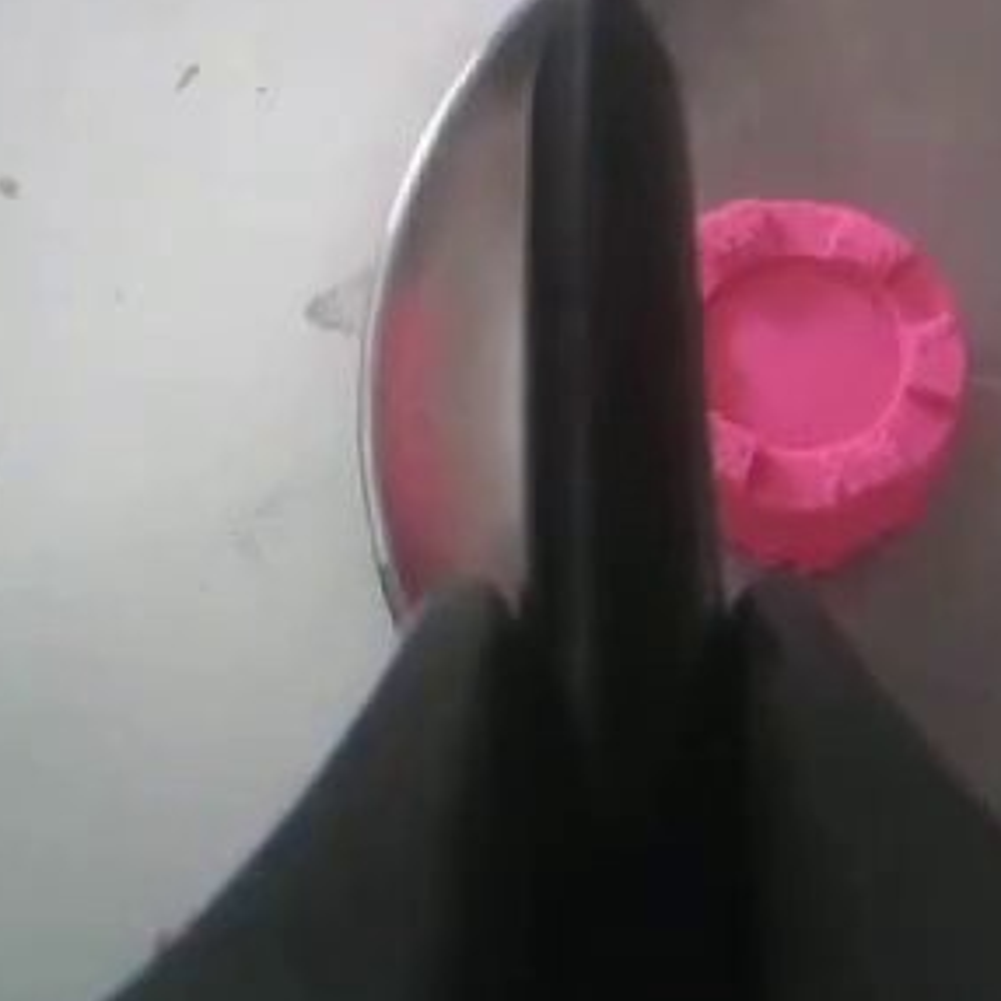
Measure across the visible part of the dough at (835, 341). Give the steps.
Actual size: about 7.1 cm
Endpoints: (830, 204), (843, 561)
Size in the image = sqrt((843 - 830)^2 + (561 - 204)^2) = 357 px
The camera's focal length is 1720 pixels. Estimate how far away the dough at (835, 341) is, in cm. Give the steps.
Distance from the camera = focal length * actual size / size in the image = 1720 * 7.1 / 357 = 34.2 cm
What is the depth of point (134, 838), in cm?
33.5
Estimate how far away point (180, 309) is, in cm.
38.2
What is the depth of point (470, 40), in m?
0.404
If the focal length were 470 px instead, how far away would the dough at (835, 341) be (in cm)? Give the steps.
Distance from the camera = focal length * actual size / size in the image = 470 * 7.1 / 357 = 9.3 cm
